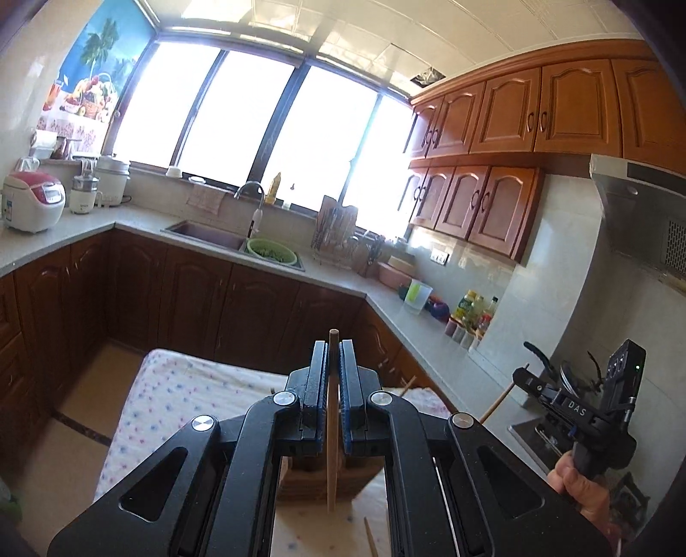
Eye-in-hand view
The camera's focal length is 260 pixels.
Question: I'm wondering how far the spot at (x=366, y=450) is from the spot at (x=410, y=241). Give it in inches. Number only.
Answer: 88.4

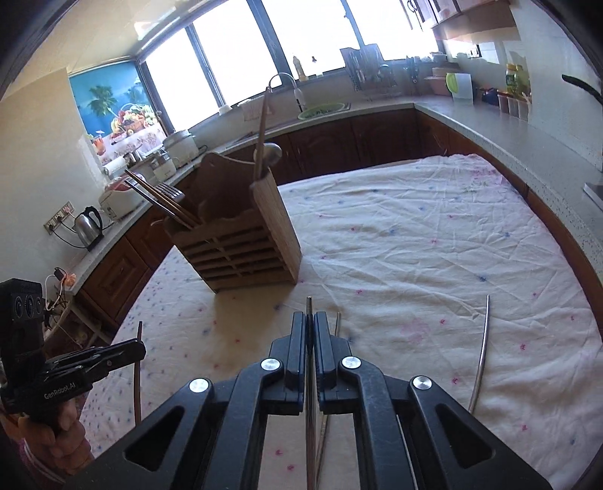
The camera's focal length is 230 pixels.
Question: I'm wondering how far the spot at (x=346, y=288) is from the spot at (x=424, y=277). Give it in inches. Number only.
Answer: 3.6

